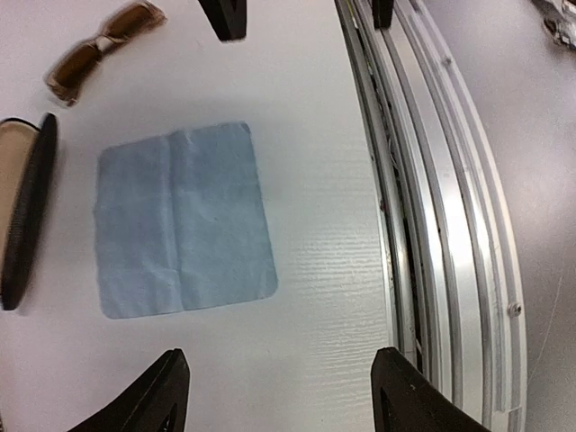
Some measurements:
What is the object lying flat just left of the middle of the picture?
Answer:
It is a light blue-grey cloth with a crease down it.
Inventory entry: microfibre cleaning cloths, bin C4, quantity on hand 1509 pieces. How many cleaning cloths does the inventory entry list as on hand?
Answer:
1509 pieces
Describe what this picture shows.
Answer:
A white table seen from above holds a blue-grey cloth, brown sunglasses and part of a dark-edged case, with metal rails along its right side and black gripper tips at the edges of the view.
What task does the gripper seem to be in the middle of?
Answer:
Possibly packing sunglasses into a case
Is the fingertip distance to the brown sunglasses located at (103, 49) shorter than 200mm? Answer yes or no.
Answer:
No.
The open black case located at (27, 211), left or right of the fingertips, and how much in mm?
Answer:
Left: 187mm.
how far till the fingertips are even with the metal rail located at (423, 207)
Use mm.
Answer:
134mm.
